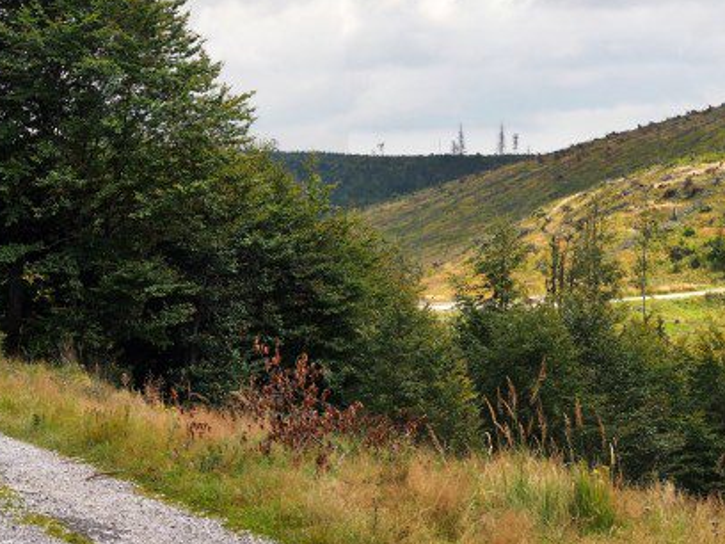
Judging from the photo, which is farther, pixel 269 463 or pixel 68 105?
pixel 68 105

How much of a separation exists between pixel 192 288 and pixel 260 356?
5621mm

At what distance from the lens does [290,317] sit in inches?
1541

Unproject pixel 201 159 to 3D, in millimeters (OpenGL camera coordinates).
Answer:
(-4792, 3504, -33081)

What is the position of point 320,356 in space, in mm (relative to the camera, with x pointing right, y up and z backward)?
(-1423, -3182, -39535)

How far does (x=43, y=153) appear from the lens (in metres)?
30.0

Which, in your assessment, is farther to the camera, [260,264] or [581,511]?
[260,264]

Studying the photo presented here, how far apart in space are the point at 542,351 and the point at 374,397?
364 inches

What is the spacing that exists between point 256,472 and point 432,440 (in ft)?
8.38

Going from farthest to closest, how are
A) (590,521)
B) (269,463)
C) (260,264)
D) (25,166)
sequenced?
(260,264) → (25,166) → (269,463) → (590,521)

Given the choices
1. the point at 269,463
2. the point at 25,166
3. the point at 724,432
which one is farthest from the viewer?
the point at 724,432

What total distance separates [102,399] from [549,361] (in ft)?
98.1

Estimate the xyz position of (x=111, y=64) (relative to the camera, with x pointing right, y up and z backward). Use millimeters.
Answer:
(-6746, 5744, -30022)

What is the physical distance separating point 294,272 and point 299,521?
92.3 ft

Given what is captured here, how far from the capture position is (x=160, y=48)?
110ft

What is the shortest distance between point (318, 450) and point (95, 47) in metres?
21.1

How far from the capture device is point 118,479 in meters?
14.1

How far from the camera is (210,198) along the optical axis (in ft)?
109

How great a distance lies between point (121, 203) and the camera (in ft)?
106

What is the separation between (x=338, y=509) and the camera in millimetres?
10452

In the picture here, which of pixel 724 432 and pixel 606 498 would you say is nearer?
pixel 606 498

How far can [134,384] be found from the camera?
116ft

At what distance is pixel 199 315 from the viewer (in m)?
35.7
